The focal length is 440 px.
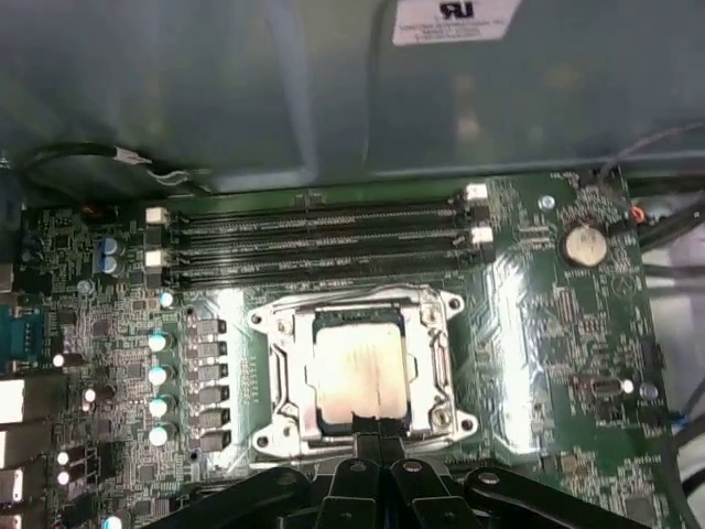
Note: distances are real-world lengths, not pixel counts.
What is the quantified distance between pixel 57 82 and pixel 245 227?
10.0cm

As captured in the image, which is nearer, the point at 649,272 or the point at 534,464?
the point at 534,464

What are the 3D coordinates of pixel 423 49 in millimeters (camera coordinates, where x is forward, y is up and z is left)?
(123, 63, -21)

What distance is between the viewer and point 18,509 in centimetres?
18.3

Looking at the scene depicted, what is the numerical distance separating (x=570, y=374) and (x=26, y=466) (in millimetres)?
250

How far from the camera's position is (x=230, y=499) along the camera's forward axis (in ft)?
0.307

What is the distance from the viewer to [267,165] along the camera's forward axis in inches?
7.88

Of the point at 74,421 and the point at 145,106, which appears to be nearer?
the point at 145,106

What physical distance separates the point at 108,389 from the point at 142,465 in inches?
1.52

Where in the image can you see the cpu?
(362, 377)

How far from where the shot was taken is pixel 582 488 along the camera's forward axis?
20.1 cm

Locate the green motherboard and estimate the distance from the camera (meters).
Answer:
[551,352], 0.210 meters

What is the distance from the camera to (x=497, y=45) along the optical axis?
124 mm

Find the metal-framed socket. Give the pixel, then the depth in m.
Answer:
(275, 375), 0.203 m

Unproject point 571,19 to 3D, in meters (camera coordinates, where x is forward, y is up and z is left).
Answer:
(0.115, 0.067, -0.059)

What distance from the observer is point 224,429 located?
0.203 meters

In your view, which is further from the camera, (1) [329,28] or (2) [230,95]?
(2) [230,95]

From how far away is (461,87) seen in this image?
0.144 meters

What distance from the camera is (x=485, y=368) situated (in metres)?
0.208

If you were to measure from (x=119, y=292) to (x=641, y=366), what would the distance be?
257mm
